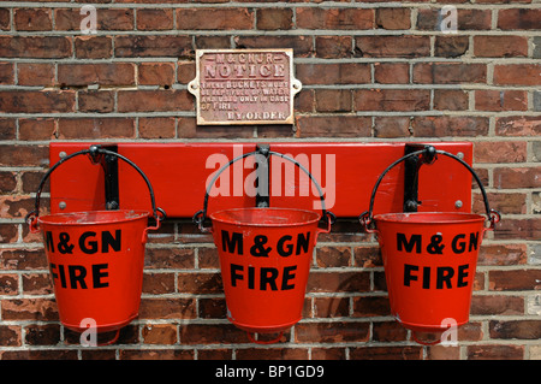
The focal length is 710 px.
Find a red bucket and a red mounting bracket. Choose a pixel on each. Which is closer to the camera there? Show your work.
Red bucket: at (263, 260), depth ~ 178.6 cm
Red mounting bracket: at (262, 171), depth ~ 202.9 cm
Comparison: 178.6 < 202.9
Closer to the camera: red bucket
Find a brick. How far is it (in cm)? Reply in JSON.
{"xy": [95, 128], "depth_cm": 211.8}
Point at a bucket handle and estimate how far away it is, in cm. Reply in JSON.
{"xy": [94, 160], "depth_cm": 194.7}
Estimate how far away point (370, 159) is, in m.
2.088
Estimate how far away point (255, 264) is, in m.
1.794
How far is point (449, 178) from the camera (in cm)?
207.9
